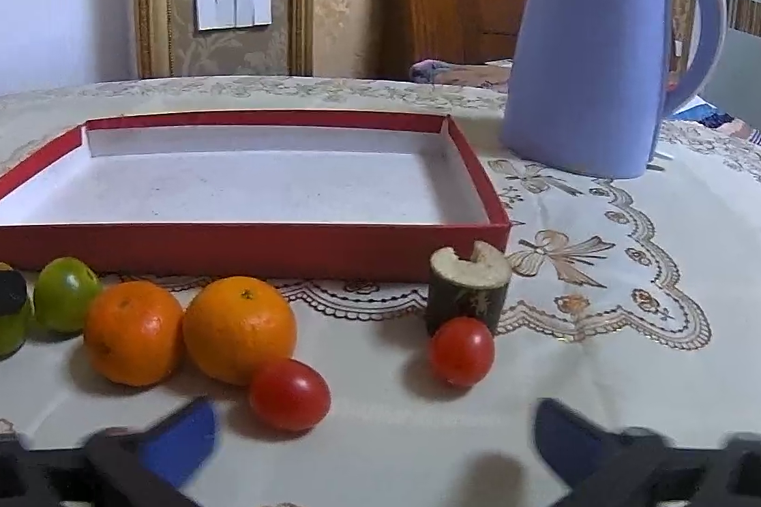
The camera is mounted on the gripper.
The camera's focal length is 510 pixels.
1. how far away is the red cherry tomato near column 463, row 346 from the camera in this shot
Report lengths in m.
0.185 m
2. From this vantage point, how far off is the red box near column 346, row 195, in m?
0.332 m
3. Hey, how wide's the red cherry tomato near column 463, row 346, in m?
0.025 m
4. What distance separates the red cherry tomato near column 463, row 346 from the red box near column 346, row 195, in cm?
17.5 cm
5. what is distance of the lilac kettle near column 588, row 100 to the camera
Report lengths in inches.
15.2 in
